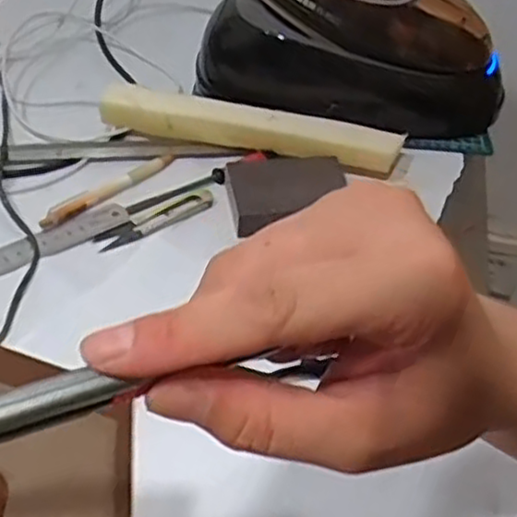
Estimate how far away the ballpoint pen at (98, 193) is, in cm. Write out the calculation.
Edge pixels: (39, 225), (174, 157)
True span across the line of sight ≈ 13.1 cm
Span in the image = √((174 − 39)² + (225 − 157)²) = 151 px
Focal length ≈ 710 px
Depth = focal length × true span / span in the image = 710 × 13.1 / 151 = 61.6 cm
